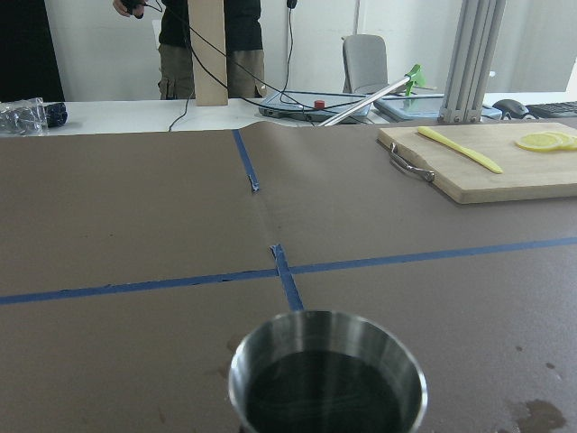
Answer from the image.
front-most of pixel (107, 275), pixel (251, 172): Pixel (107, 275).
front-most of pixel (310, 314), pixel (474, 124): Pixel (310, 314).
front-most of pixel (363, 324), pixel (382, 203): Pixel (363, 324).
